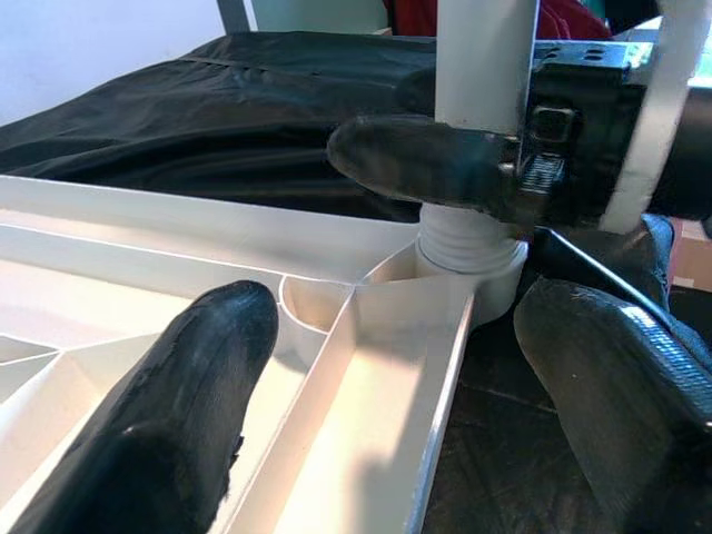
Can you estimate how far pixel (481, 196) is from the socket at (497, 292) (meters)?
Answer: 0.079m
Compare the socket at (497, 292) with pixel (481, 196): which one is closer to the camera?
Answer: pixel (481, 196)
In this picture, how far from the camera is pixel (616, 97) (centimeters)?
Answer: 13.1cm
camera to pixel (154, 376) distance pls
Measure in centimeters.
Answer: 6.3cm
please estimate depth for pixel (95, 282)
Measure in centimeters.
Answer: 27.2cm
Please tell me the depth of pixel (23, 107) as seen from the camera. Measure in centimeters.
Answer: 52.7cm
